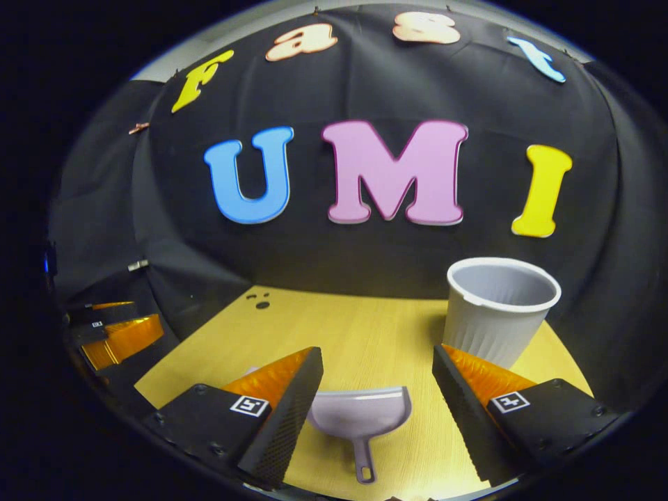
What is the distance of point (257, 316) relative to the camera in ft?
2.071

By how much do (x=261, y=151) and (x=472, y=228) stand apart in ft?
1.723

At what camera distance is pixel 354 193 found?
0.450m

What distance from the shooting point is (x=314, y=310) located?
0.641 m

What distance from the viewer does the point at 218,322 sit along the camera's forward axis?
1.959 feet

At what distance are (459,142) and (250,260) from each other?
0.642m

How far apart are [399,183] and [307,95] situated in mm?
314

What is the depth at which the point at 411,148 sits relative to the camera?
1.217 feet

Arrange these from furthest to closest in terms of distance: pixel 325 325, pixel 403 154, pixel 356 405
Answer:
pixel 325 325 > pixel 403 154 > pixel 356 405

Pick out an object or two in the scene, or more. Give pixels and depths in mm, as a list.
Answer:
- dustpan [360, 417]: 268 mm
- garbage bin [499, 313]: 223 mm
- bench [360, 334]: 509 mm

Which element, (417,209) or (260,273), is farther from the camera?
(260,273)

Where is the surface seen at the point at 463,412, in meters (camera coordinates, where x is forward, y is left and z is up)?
(0.062, -0.054, -0.085)

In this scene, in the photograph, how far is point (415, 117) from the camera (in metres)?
0.341

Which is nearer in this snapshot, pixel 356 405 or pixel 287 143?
pixel 356 405

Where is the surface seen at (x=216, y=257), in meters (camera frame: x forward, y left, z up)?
(0.687, 0.405, -0.022)

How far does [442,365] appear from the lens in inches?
4.08

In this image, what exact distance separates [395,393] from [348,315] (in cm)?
30.7

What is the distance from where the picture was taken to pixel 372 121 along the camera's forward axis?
0.371 m
